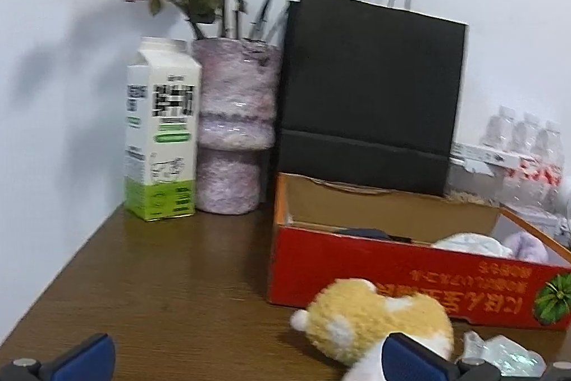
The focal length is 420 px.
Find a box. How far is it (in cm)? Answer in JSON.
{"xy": [483, 291], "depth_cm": 33.0}
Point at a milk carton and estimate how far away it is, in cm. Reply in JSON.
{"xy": [165, 75], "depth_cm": 47.3}
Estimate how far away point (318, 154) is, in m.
0.557
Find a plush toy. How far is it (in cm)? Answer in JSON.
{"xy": [349, 319], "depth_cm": 26.0}
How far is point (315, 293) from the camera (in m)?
0.346
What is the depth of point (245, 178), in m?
0.576
